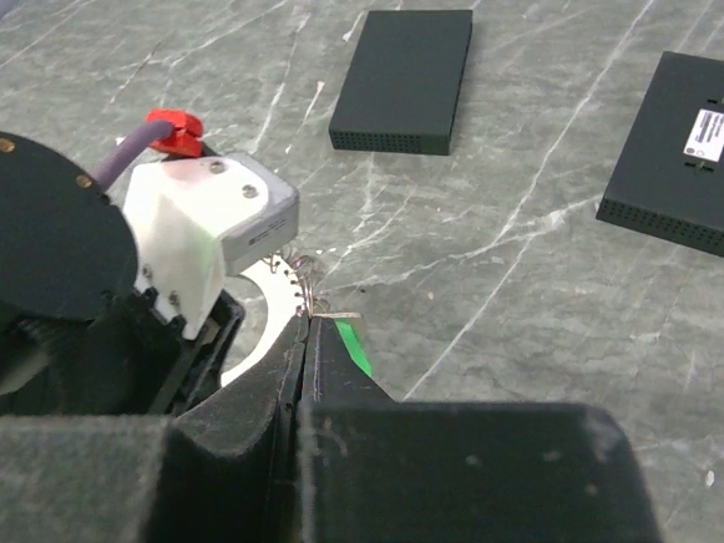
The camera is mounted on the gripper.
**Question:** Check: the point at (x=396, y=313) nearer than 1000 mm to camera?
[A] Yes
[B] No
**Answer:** [A]

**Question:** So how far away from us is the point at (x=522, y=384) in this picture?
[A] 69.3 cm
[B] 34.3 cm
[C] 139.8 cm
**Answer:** [B]

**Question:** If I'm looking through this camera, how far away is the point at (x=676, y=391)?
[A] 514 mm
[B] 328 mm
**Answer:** [B]

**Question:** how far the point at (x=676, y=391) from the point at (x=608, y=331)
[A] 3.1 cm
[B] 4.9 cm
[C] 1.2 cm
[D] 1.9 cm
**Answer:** [B]

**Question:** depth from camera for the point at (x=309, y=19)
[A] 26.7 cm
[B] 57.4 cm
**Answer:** [B]

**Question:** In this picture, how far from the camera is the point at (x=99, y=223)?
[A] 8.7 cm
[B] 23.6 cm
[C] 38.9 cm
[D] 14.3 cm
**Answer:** [D]

